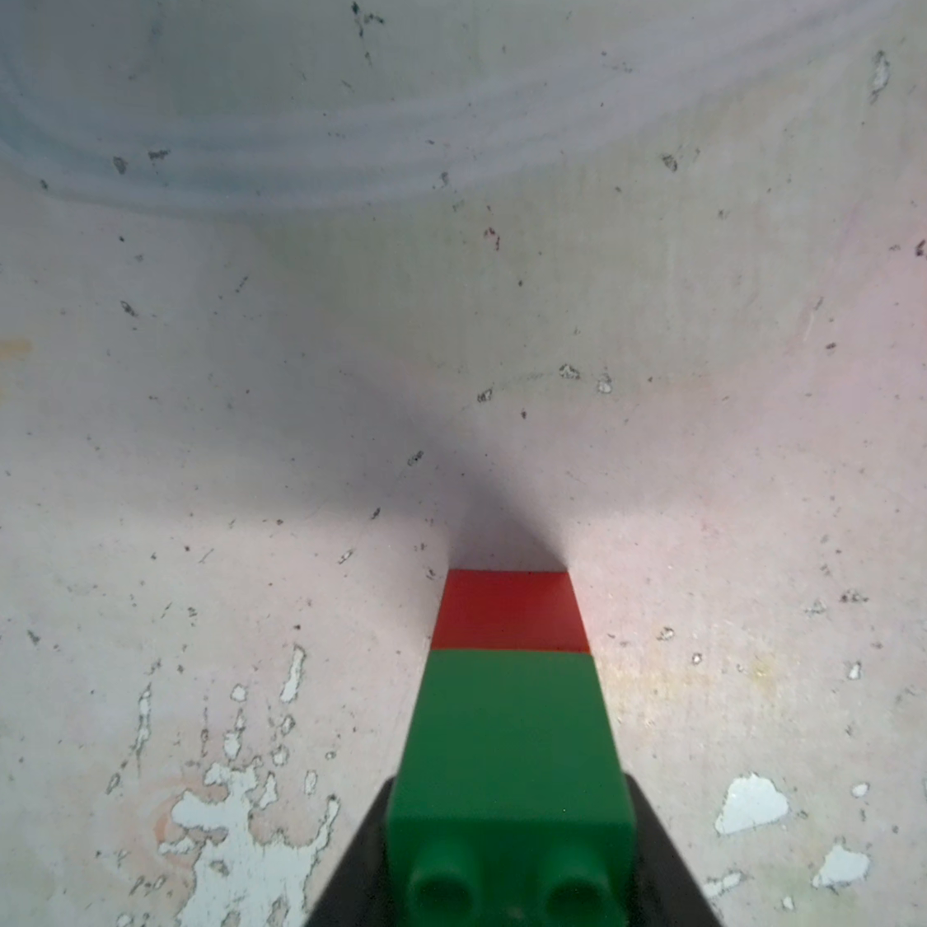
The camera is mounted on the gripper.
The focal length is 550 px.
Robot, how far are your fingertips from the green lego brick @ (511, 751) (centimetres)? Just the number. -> 2.2
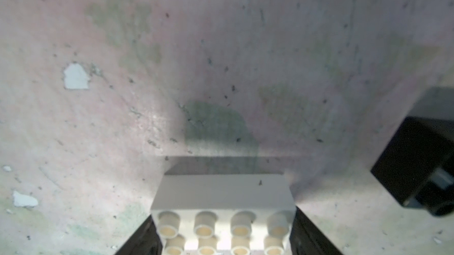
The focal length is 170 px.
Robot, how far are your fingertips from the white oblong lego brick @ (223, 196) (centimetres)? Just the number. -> 2.2
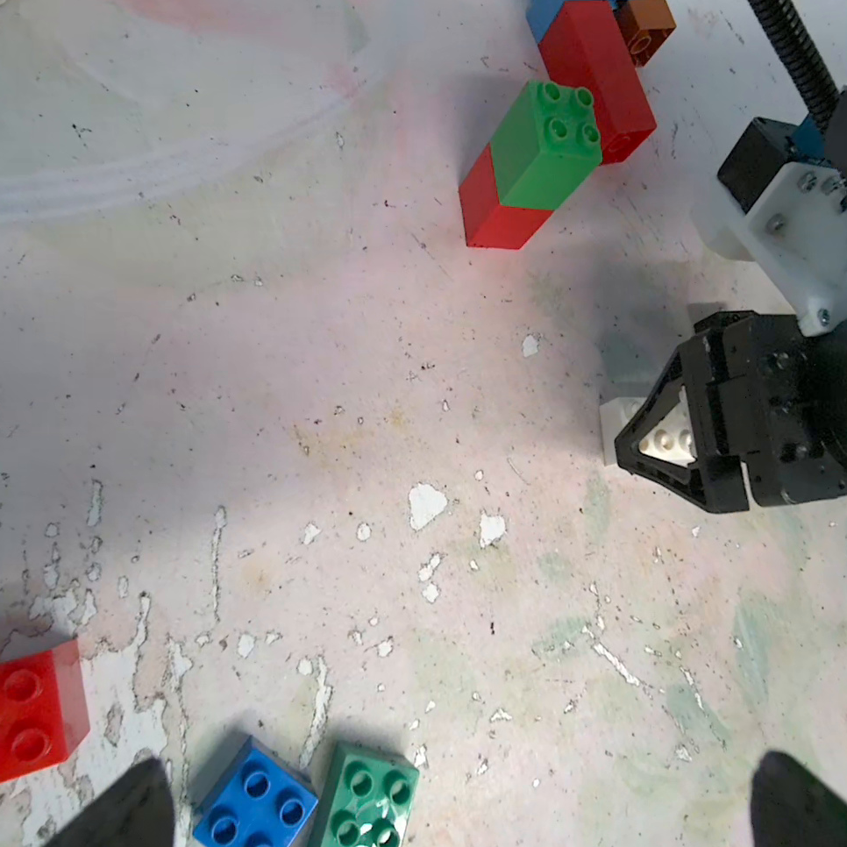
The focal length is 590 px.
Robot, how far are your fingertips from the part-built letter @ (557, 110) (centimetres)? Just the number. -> 23.9
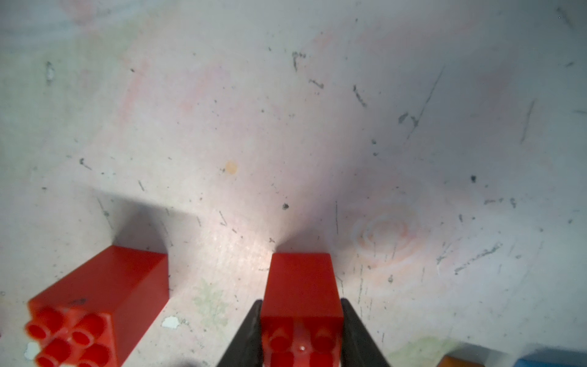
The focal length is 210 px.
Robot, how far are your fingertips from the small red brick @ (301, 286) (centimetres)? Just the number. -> 1.1
